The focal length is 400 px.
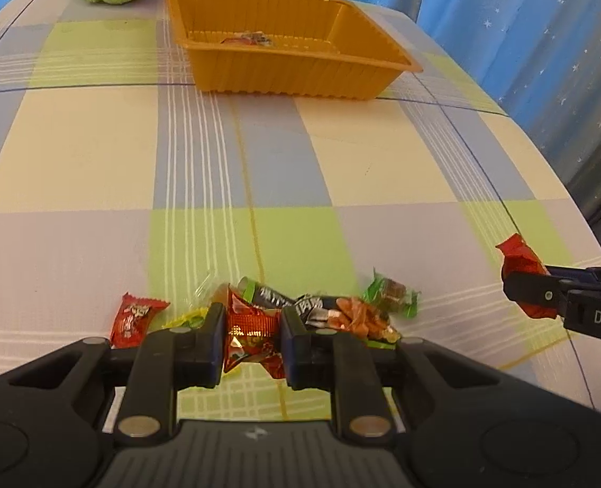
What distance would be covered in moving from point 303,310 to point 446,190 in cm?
24.4

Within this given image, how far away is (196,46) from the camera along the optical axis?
1.008 feet

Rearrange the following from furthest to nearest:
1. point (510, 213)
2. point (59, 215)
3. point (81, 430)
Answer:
point (510, 213), point (59, 215), point (81, 430)

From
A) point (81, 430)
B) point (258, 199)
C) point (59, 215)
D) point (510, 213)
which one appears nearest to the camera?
point (81, 430)

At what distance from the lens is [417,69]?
0.403 metres

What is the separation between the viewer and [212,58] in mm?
331

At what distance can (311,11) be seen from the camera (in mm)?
497

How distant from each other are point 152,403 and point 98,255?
0.214 metres

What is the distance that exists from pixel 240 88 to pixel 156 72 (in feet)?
0.330

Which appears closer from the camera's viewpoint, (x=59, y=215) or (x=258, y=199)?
(x=59, y=215)

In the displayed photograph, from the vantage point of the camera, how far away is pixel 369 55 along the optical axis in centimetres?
47.1

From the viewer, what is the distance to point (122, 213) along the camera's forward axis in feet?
0.895

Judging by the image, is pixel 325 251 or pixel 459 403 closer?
pixel 459 403

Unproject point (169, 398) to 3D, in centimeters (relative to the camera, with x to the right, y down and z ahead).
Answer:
(-2.4, 3.0, 6.9)

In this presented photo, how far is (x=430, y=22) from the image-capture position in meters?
0.859

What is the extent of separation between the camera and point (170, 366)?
8.1 cm

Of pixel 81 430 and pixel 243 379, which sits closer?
pixel 81 430

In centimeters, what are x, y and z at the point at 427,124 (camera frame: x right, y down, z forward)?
(16.4, -14.8, 46.8)

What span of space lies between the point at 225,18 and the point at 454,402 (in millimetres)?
534

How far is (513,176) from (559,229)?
3.64 inches

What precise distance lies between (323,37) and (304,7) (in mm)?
56

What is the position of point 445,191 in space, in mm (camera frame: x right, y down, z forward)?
(153, -53, 394)

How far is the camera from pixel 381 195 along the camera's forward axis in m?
0.362
